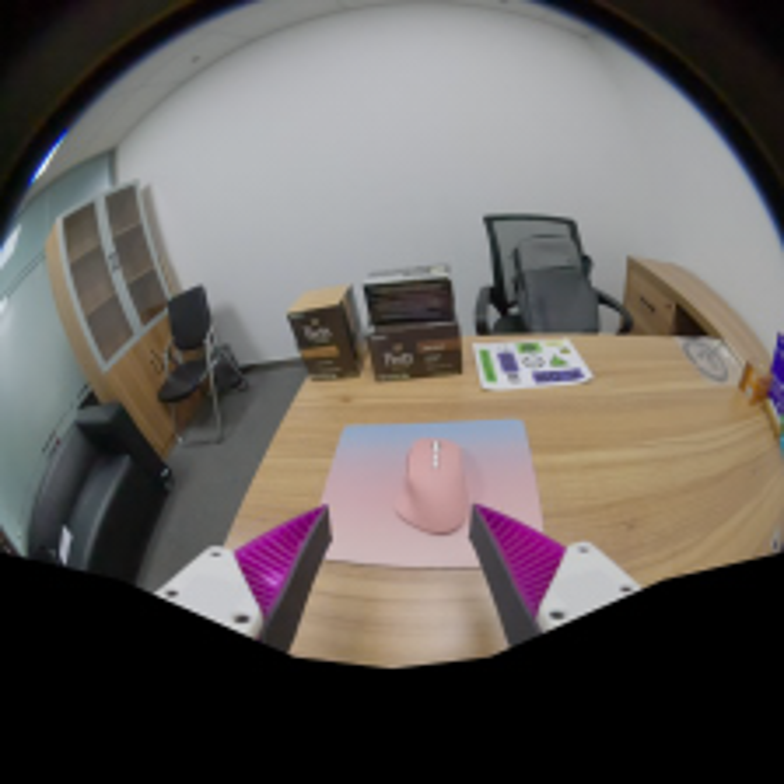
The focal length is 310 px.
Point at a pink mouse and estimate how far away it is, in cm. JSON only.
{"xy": [435, 495], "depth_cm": 30.8}
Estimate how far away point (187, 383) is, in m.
1.551
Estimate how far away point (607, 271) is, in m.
1.366
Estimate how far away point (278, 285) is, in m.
1.761
